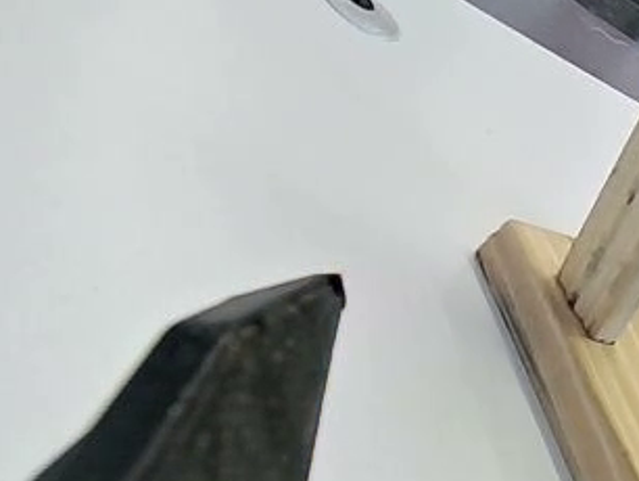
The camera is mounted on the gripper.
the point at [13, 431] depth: 6.5 in
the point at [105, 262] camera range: 8.2 in
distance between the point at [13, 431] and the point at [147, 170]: 4.1 in
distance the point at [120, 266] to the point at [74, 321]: 1.0 in
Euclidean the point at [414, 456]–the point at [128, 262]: 4.3 in
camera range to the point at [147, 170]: 9.6 in
